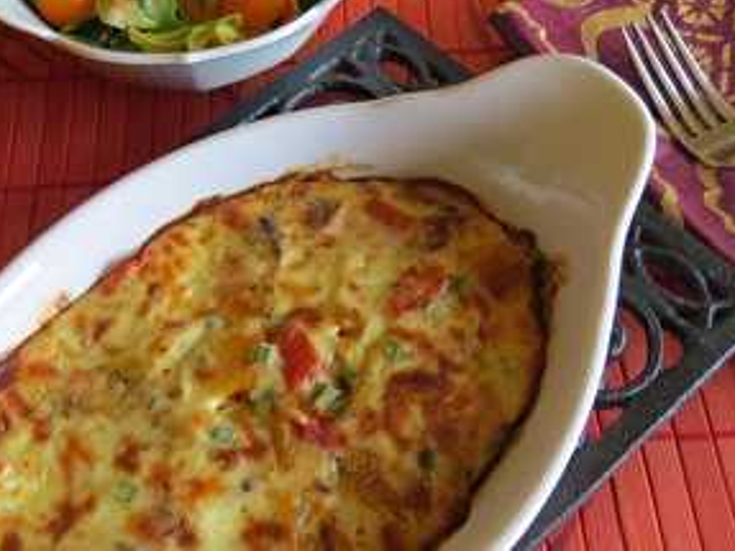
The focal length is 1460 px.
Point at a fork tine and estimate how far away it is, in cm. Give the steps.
Position in the image: (654, 88)
Edges: (623, 29), (682, 139)
Size in pixels = √((682 - 623)² + (139 - 29)²) = 125 px
Physical size ≈ 4.2 cm
Distance from the camera = focal length × physical size / size in pixels = 1460 × 4.2 / 125 = 49.1 cm
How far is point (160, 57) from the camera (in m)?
0.468
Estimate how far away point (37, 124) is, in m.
0.518
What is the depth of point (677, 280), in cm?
45.4
